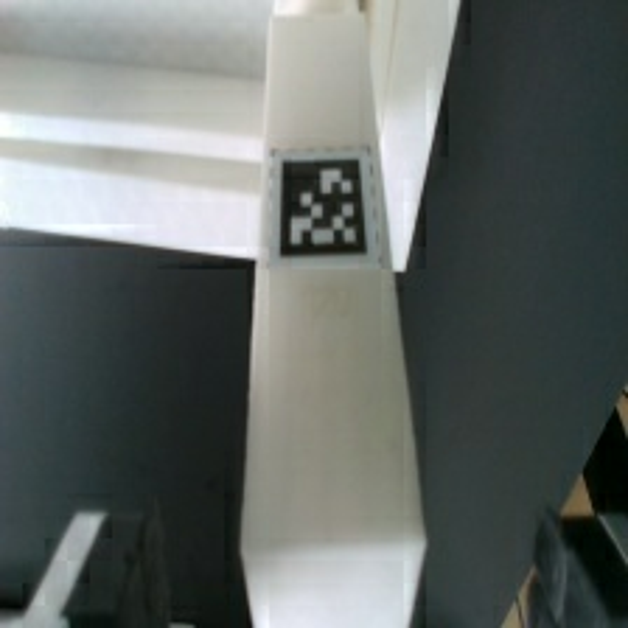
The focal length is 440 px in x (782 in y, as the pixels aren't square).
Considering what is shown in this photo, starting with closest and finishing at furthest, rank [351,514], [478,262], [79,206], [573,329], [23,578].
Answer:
[351,514]
[79,206]
[478,262]
[573,329]
[23,578]

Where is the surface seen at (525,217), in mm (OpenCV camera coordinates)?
(106, -26, 227)

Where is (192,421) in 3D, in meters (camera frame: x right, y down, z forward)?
(-0.082, 0.041, 0.287)

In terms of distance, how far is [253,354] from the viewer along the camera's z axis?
0.295 ft

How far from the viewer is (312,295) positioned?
0.313 feet

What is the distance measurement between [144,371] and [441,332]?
17.7 cm

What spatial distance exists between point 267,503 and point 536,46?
17.4 centimetres

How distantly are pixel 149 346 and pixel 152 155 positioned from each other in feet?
0.31

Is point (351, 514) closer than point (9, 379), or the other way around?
point (351, 514)

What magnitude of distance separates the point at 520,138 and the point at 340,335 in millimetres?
155

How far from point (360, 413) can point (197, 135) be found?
117 mm

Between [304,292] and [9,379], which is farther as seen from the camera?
[9,379]

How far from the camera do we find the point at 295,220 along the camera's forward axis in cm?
10.6

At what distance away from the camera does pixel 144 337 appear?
0.26 m

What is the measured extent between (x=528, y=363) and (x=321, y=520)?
0.23m

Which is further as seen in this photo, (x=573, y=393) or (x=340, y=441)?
(x=573, y=393)

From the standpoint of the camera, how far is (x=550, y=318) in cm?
25.6

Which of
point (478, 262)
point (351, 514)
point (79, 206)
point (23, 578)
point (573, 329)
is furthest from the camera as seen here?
point (23, 578)

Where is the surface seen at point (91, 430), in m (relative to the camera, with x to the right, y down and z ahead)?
(-0.147, 0.044, 0.288)

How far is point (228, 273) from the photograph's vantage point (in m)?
0.24

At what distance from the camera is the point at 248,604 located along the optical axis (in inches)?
15.14

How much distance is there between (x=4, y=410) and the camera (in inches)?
10.94

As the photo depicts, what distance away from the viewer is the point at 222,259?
233 mm
